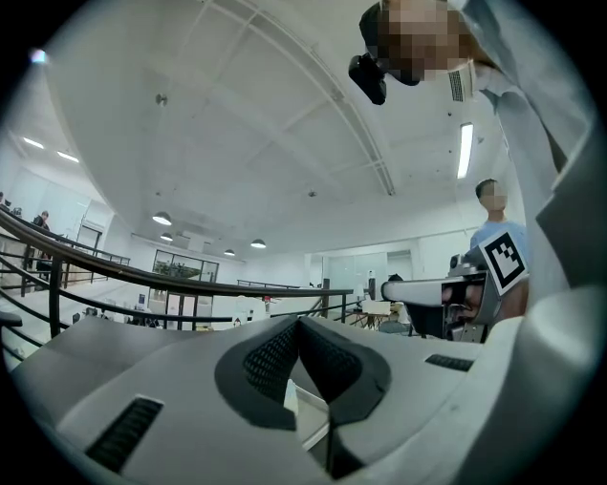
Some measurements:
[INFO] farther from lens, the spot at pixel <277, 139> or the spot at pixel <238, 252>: The spot at pixel <238, 252>
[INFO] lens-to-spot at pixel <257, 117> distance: 1.86 m
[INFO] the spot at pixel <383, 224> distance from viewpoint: 3.37 m
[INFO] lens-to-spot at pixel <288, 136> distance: 2.24 m
